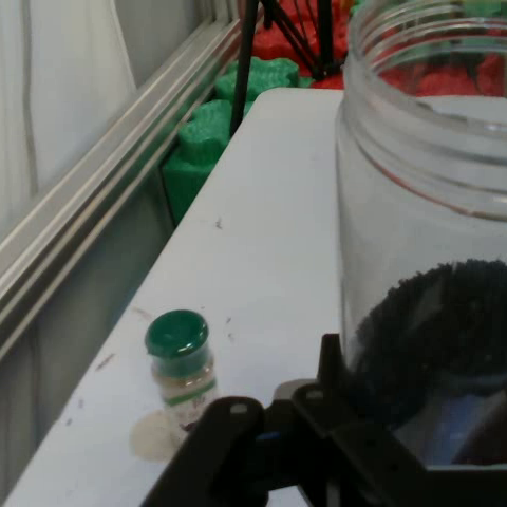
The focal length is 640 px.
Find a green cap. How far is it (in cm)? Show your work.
Pixel: (177, 335)
Edge pixels: (175, 376), (178, 310)
Apparent size = √((178 − 175)² + (376 − 310)²) = 66 px
Physical size ≈ 3.9 cm
Depth = focal length × physical size ÷ apparent size = 640 × 3.9 ÷ 66 = 37.8 cm
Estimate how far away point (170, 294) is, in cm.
55.1
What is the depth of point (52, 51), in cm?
72.9
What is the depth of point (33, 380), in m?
0.724
